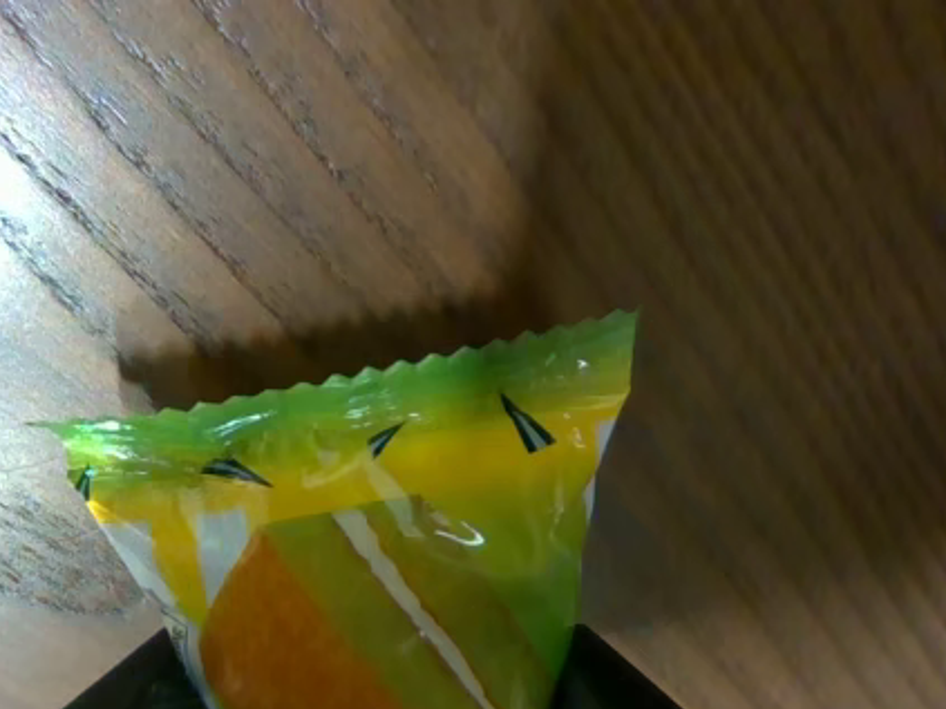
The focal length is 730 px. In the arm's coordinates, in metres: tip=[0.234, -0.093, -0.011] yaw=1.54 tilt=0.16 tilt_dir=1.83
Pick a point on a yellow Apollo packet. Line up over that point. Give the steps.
Yellow Apollo packet: pixel (345, 517)
Spot straight below the gripper: (364, 660)
Error right in the picture ~ -0.004 m
Error up in the picture ~ 0.030 m
Picture right, in the arm's axes = (cos(yaw), sin(yaw)) = (cos(1.54), sin(1.54)) = (0.031, 1.000)
Picture up, in the arm's axes = (-sin(yaw), cos(yaw)) = (-1.000, 0.031)
Move = error right * picture right + error up * picture up = -0.004 * (0.031, 1.000) + 0.030 * (-1.000, 0.031) = (-0.030, -0.003) m
Target = tip + move = (0.234, -0.093) + (-0.030, -0.003) = (0.204, -0.096) m
Length of the move = sqrt((-0.030)**2 + (-0.003)**2) = 0.030 m
Already lined up (within 0.02 m)? 0.030 >= 0.02, so no
